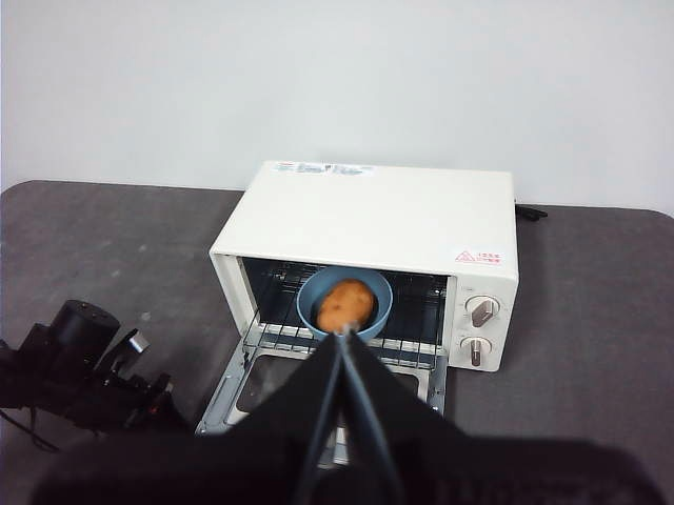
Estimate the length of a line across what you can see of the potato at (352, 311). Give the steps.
True size ≈ 5.9 cm
Opposite edges: (325, 297), (368, 319)
Apparent size = √((368 − 325)² + (319 − 297)²) = 48 px
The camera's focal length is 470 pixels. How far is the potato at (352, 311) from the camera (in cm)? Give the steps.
Distance from the camera = focal length × true size ÷ apparent size = 470 × 5.9 ÷ 48 = 57.8 cm
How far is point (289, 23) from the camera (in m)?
0.742
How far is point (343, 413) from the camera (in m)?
0.118
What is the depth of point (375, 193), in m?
0.630
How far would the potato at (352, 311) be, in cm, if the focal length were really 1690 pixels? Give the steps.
Distance from the camera = focal length × true size ÷ apparent size = 1690 × 5.9 ÷ 48 = 207.7 cm
